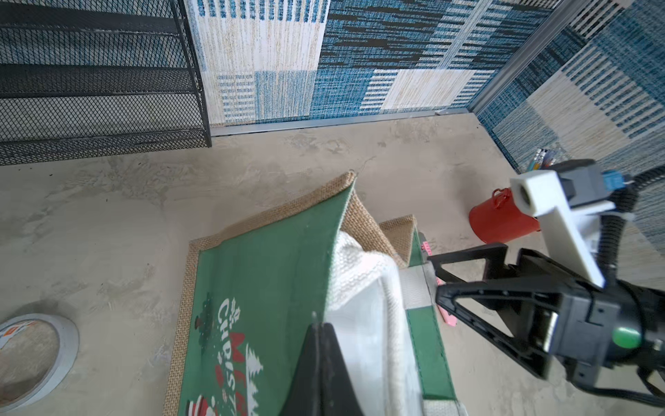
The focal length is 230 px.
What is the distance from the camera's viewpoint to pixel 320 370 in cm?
6.7

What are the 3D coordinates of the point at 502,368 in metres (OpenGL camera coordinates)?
(0.313, -0.269, -0.401)

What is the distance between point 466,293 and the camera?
0.192 meters

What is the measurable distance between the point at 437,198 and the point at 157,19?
588 mm

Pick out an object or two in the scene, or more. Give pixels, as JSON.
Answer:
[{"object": "tape roll", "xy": [32, 356]}]

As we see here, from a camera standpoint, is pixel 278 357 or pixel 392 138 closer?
pixel 278 357

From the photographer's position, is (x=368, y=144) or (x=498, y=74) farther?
(x=498, y=74)

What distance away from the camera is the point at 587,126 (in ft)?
1.824

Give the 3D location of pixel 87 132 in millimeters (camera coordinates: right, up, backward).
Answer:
(-417, 116, -413)

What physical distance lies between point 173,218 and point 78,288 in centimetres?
14.2

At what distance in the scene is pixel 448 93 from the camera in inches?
25.69

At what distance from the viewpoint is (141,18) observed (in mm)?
331

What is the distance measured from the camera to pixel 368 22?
43.3cm

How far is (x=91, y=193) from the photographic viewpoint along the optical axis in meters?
0.381

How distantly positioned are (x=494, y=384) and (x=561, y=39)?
737mm

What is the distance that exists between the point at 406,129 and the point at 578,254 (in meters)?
0.485

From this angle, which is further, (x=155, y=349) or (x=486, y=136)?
(x=486, y=136)

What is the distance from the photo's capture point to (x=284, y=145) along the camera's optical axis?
1.640 feet
